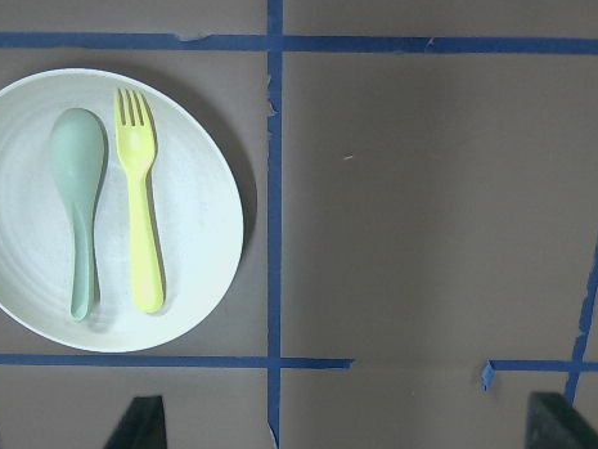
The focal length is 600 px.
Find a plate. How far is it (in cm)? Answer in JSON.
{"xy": [9, 221], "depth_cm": 42.7}
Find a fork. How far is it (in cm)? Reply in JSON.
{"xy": [131, 112], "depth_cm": 39.3}
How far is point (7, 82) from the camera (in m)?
0.398
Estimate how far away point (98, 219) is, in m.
0.433
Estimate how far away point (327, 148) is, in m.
0.411
